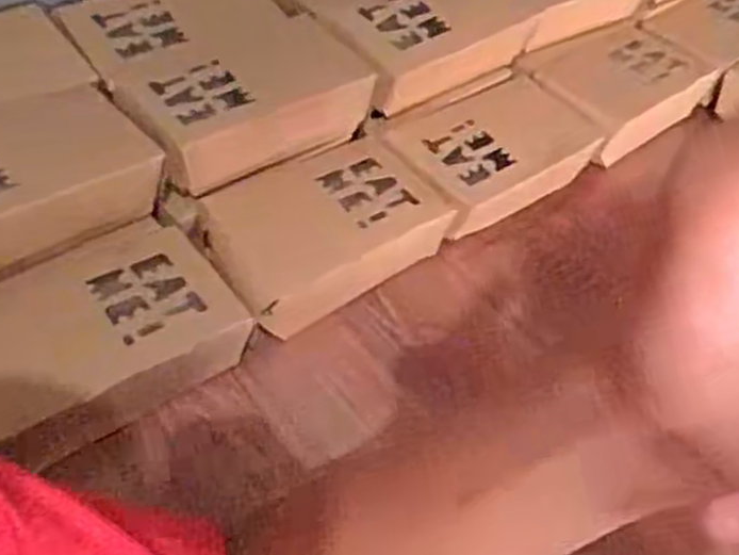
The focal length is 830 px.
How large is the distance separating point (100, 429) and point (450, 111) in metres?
0.335

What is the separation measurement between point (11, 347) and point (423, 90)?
1.068 ft

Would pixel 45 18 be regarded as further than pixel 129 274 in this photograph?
Yes

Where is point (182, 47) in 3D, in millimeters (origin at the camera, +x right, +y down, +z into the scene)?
(-127, -156, 562)

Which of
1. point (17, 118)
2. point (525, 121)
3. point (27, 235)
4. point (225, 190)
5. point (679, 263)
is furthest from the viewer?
point (525, 121)

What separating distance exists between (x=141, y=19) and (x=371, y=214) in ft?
0.725

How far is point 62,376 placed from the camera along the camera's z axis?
1.418 feet

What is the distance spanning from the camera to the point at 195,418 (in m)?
0.485

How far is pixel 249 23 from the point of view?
58.3 centimetres

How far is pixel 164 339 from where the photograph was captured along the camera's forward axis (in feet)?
1.485

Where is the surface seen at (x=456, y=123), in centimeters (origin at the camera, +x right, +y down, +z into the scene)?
(6.4, -11.4, 60.7)

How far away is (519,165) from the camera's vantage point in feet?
1.920

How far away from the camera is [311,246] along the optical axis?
1.675ft

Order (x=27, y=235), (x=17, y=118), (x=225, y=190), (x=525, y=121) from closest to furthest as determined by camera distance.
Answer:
(x=27, y=235), (x=17, y=118), (x=225, y=190), (x=525, y=121)

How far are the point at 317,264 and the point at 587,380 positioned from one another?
0.308 meters

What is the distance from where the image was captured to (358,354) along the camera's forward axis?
534 millimetres

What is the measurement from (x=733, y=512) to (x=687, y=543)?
0.290 m

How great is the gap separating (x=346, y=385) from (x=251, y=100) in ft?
0.618

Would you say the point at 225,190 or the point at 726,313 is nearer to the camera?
the point at 726,313

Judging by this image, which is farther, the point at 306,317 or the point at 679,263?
the point at 306,317

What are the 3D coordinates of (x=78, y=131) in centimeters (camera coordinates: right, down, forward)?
(-17.2, -8.6, 48.8)

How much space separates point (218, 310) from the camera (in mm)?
471

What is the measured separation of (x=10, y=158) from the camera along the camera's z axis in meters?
0.463
